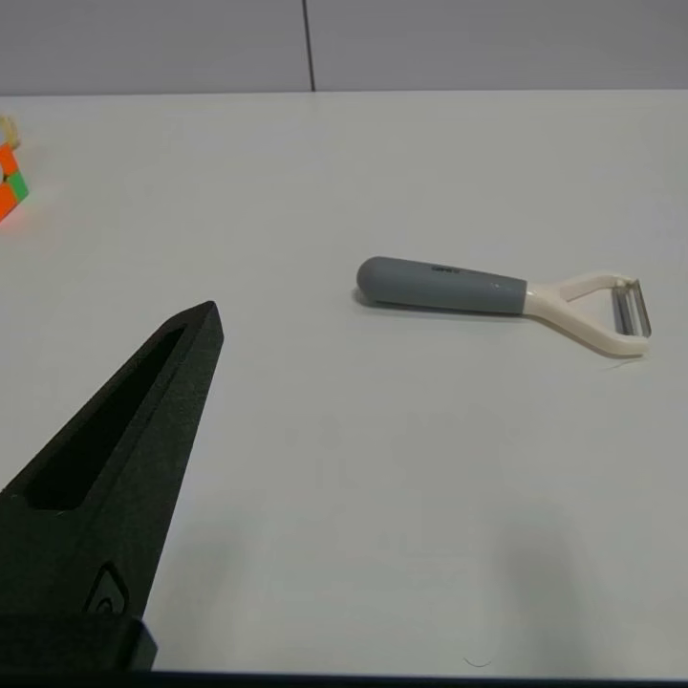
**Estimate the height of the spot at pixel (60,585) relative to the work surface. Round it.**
13cm.

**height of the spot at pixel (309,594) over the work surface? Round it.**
0cm.

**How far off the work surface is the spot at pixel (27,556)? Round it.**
13cm.

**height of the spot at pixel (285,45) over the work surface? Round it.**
4cm.

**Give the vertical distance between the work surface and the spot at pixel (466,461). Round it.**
0cm.

